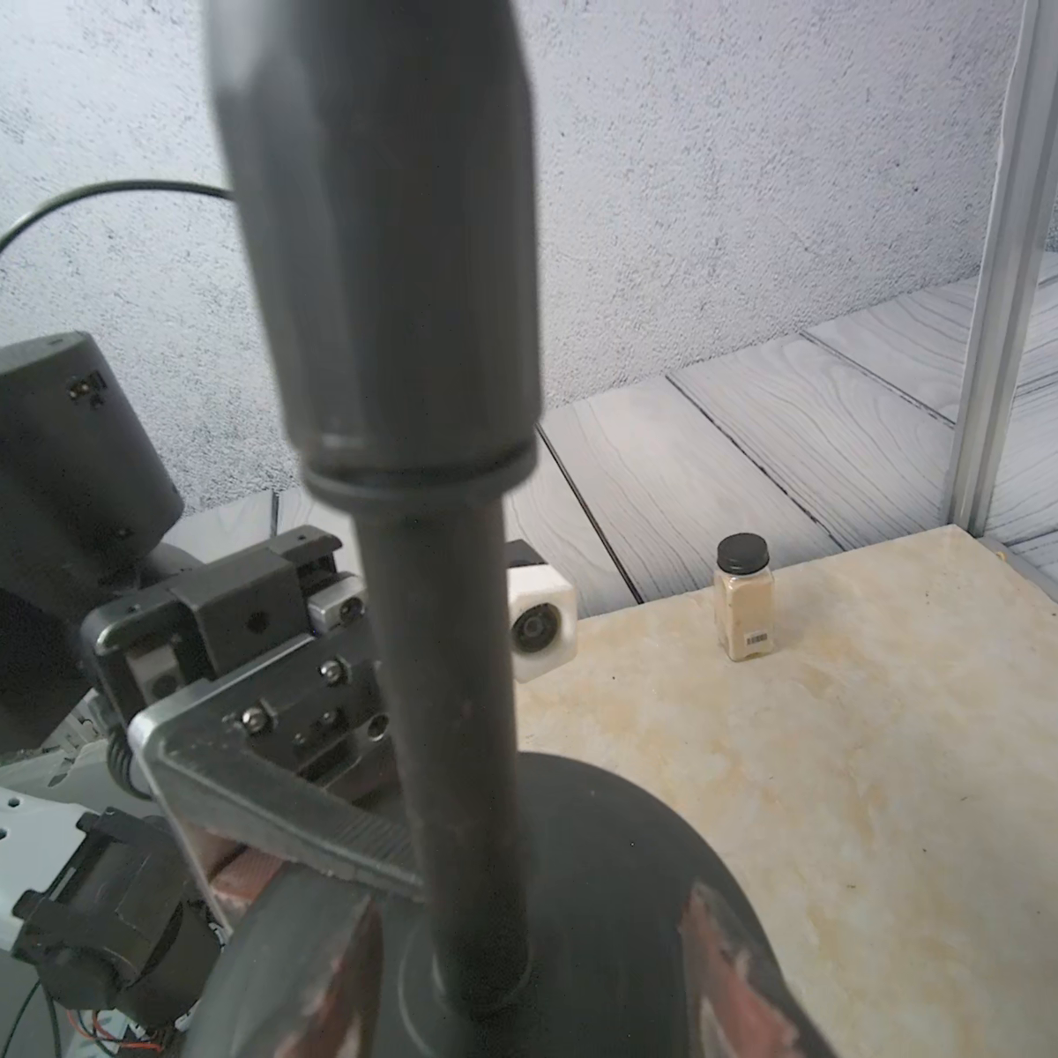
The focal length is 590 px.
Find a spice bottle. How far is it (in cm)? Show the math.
Position in the image: (741, 556)
Edge pixels: (742, 532), (744, 659)
Span in pixels = √((744 − 742)² + (659 − 532)²) = 127 px
Real span ≈ 11.2 cm
Distance = focal length × real span ÷ span in pixels = 590 × 11.2 ÷ 127 = 52.0 cm
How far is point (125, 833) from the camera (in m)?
0.365
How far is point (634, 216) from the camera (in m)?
0.477
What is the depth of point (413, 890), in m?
0.115
